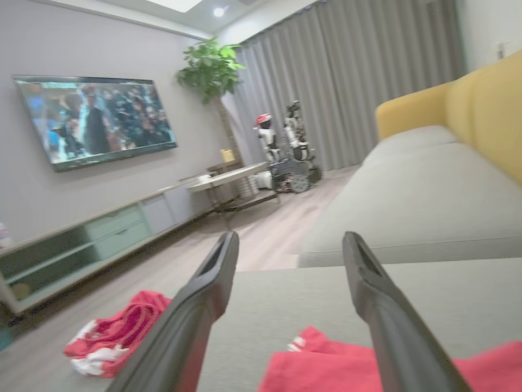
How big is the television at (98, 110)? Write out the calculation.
True span: about 119.3 cm
Edge pixels: (32, 125), (159, 97)
Span in the image = sqrt((159 - 32)^2 + (125 - 97)^2) = 130 px
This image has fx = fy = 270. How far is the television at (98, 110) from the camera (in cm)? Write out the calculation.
Depth = focal length * true span / span in the image = 270 * 119.3 / 130 = 247.8 cm
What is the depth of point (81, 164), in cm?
213.5
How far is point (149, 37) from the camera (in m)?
2.923
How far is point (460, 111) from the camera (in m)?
1.545
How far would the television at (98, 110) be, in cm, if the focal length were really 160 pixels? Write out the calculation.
Depth = focal length * true span / span in the image = 160 * 119.3 / 130 = 146.8 cm
